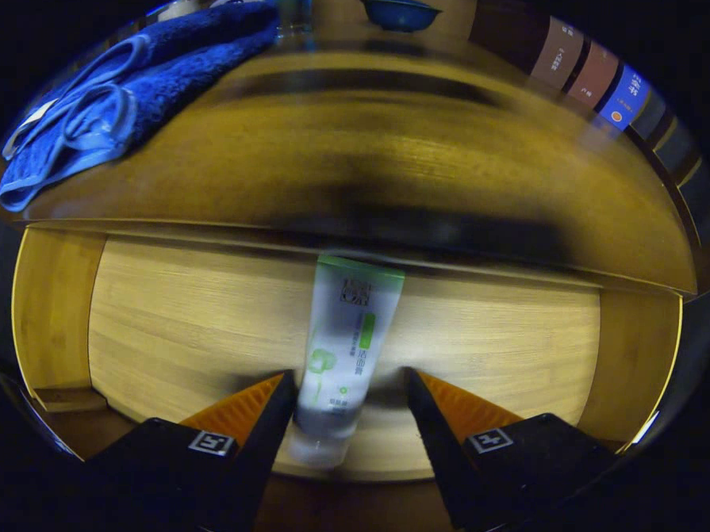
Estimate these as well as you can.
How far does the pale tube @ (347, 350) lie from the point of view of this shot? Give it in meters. 0.13 meters.
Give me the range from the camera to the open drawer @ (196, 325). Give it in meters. 0.15 meters.
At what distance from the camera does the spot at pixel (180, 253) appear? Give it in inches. 6 inches.
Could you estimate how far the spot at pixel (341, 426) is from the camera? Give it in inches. 5 inches.
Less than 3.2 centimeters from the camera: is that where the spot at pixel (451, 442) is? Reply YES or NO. NO.
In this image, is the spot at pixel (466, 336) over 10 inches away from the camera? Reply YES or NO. NO.
